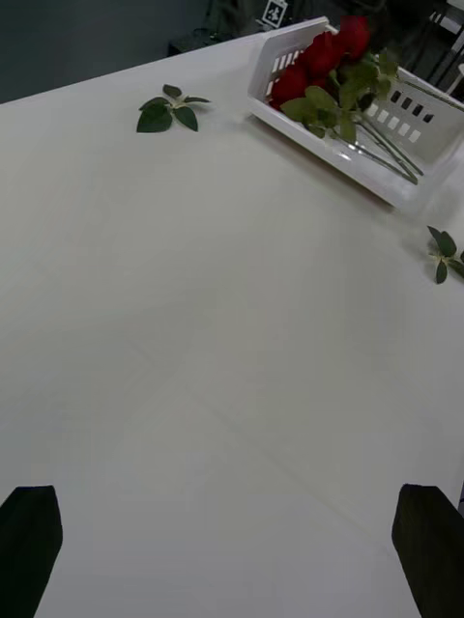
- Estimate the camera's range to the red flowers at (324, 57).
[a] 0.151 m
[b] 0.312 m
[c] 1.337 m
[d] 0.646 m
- [d]
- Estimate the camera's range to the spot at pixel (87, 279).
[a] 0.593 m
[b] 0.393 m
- [b]
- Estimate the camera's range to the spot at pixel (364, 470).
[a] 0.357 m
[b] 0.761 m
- [a]
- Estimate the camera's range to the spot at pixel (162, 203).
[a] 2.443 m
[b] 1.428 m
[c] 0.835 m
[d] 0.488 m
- [d]
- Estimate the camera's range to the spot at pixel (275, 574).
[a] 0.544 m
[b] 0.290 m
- [b]
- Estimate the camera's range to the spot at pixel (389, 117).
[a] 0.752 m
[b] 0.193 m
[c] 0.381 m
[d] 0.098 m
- [a]
